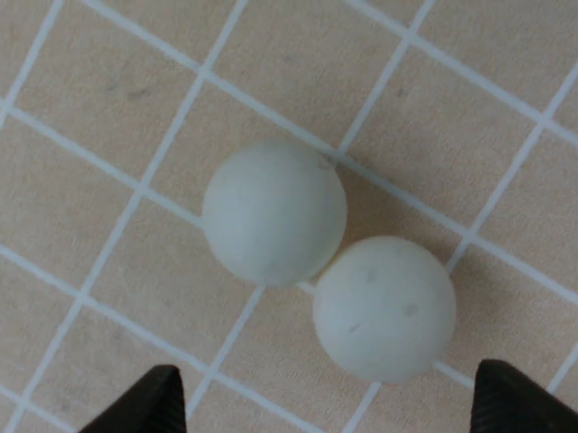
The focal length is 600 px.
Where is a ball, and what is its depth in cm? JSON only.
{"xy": [275, 204], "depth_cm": 15.1}
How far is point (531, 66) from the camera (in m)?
0.18
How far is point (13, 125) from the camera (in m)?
0.19
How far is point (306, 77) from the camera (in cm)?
18.1
